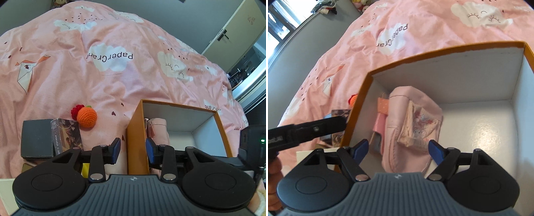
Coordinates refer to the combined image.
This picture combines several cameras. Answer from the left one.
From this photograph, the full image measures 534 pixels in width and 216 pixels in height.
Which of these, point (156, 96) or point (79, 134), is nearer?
point (79, 134)

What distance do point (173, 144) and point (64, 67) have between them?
13.70 inches

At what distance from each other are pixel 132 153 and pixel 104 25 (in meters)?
0.469

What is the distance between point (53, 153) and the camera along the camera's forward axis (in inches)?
6.35

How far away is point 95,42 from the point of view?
37.2 cm

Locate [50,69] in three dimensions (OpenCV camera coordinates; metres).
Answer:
(-0.213, -0.106, 0.252)

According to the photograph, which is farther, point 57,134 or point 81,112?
point 81,112

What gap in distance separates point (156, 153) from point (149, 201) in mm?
58

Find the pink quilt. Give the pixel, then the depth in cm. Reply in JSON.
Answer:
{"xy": [108, 75], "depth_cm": 35.8}

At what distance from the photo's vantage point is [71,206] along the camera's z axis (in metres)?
0.036

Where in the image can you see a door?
(232, 36)

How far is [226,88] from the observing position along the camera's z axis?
69.8 centimetres

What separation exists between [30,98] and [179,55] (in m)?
0.647

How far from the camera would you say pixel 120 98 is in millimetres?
335

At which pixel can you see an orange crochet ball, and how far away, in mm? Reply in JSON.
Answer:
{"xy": [86, 116], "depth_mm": 220}

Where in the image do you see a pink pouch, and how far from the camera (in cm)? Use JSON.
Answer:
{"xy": [158, 127], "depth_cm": 22.2}

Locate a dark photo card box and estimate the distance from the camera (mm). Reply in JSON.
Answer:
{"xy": [50, 137], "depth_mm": 169}

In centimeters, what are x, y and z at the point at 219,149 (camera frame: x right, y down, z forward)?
(20.9, 9.3, 23.8)

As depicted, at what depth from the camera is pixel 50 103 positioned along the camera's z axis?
21.9 cm

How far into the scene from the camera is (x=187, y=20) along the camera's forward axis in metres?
1.265

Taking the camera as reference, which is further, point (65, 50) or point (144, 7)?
point (144, 7)

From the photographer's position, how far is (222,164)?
0.060 m

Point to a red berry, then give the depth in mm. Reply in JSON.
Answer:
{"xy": [75, 111], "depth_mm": 220}
